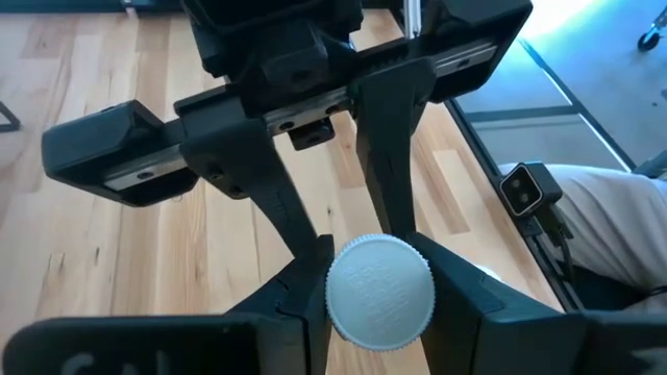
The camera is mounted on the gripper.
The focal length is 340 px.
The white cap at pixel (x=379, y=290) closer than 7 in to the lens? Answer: Yes.
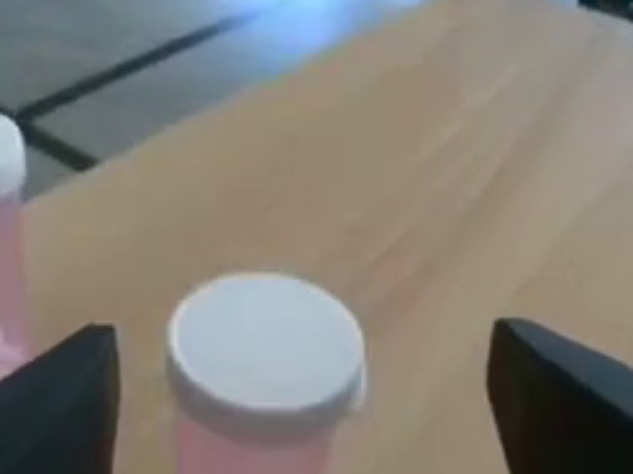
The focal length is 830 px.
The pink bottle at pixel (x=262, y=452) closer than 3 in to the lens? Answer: No.
